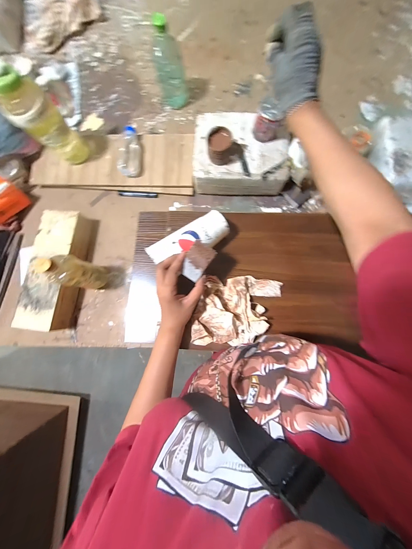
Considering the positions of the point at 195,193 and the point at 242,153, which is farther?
the point at 195,193

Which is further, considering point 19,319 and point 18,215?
point 18,215

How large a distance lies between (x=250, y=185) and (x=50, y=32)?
904mm

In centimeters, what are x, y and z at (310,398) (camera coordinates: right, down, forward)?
(10.6, 12.5, 19.6)

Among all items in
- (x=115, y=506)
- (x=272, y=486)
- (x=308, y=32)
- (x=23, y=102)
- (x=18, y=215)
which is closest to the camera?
(x=272, y=486)

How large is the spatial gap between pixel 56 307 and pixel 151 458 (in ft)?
1.604

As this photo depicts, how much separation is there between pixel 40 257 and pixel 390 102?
4.006ft

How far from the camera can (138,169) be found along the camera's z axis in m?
0.612

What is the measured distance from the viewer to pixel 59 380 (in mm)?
1429

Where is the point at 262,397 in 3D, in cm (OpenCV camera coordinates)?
(6.2, 13.7, 21.6)

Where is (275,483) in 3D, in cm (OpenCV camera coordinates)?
(5.0, 15.0, 13.9)

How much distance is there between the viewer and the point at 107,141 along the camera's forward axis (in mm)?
638

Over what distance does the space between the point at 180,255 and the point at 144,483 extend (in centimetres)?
29.1

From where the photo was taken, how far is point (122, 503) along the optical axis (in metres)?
0.180

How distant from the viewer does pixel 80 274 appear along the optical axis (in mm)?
481

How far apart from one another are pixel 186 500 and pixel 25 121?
780 millimetres

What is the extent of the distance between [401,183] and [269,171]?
35.9cm

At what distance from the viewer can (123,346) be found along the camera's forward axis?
56.8 centimetres

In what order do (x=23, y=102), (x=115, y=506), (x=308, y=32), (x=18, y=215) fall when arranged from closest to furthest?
(x=115, y=506)
(x=308, y=32)
(x=23, y=102)
(x=18, y=215)

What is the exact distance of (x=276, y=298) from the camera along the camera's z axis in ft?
1.405

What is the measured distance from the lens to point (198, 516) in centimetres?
15.4

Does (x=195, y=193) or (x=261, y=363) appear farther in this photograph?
(x=195, y=193)

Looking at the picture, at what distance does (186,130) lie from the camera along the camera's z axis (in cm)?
67.8
